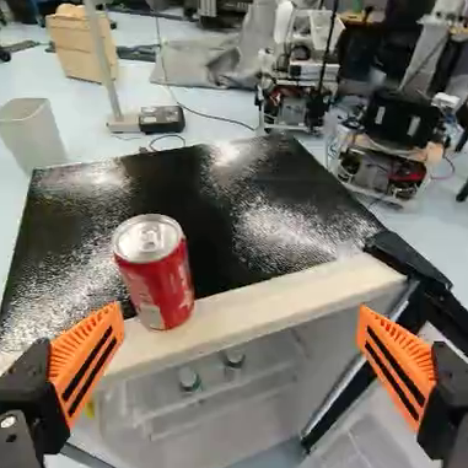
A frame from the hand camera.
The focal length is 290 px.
Teleop here, how wide is the red drink can so I can set the jaws? (Unit: cm) A rough figure will do. Number only. -> 5
depth of the red drink can
(Unit: cm) A rough figure will do. Number only. -> 23
